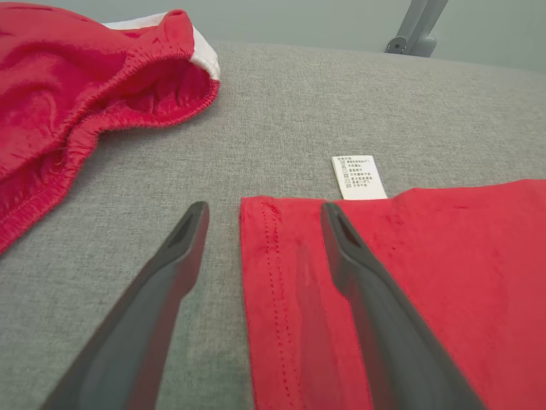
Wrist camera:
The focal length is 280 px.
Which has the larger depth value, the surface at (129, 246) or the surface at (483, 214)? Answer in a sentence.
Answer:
The surface at (483, 214) is farther.
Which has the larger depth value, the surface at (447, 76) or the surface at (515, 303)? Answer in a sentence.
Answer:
The surface at (447, 76) is farther.
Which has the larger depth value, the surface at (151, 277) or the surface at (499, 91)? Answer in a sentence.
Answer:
The surface at (499, 91) is farther.
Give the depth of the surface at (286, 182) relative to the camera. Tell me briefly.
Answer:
15.4 centimetres or so.
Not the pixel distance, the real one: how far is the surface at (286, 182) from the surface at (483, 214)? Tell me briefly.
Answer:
About 10.8 centimetres, straight-line.
